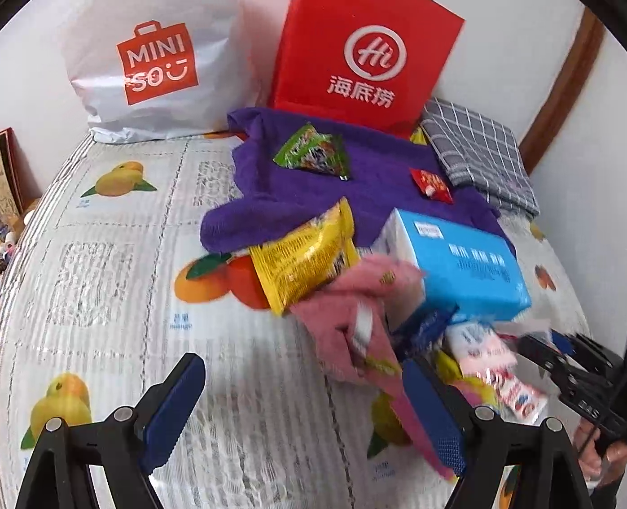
**Question:** What's the depth to the spot at pixel (513, 385)? A rough figure will do.
**Answer:** That's 172 mm.

**Question:** Camera distance of the spot at pixel (286, 221)? A rough figure will do.
**Answer:** Depth: 220 mm.

**Question:** What depth would a depth sensor at the camera report for the spot at pixel (453, 329)? A rough figure will do.
**Answer:** The depth is 198 mm.

